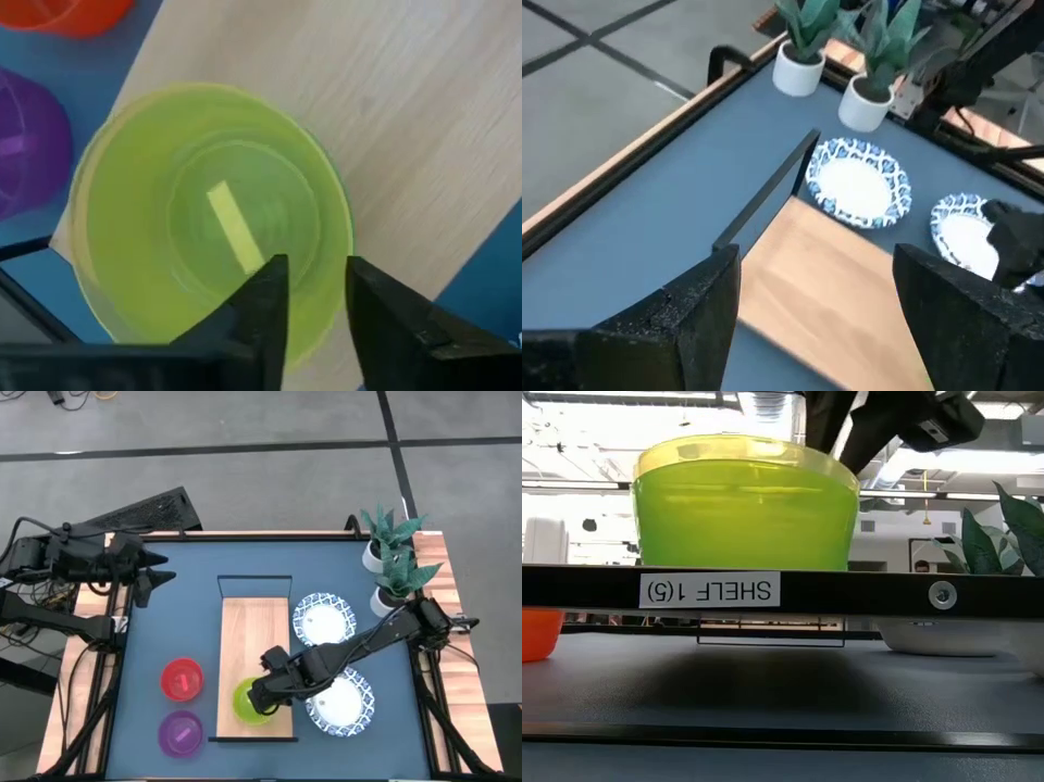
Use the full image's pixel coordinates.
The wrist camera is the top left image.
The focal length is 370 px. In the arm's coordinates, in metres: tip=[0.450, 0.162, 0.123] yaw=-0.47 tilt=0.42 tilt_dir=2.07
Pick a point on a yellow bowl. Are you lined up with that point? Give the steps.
Yellow bowl: at (209, 239)
Spot straight below the gripper: (360, 226)
Error right in the image ≈ -0.071 m
Error up in the image ≈ -0.008 m
Image right, in the arm's axes = (cos(yaw), sin(yaw)) = (cos(-0.47), sin(-0.47)) = (0.892, -0.453)
Image up, in the arm's axes = (-sin(yaw), cos(yaw)) = (0.453, 0.892)
Move = error right · image right + error up · image up = -0.071 · (0.892, -0.453) + (-0.008) · (0.453, 0.892) = (-0.067, 0.025) m
New position = tip + move = (0.450, 0.162) + (-0.067, 0.025) = (0.383, 0.187) m
Distance to move = √((-0.067)² + 0.025²) = 0.072 m
Lined up (within 0.02 m)? 0.072 ≥ 0.02, so no
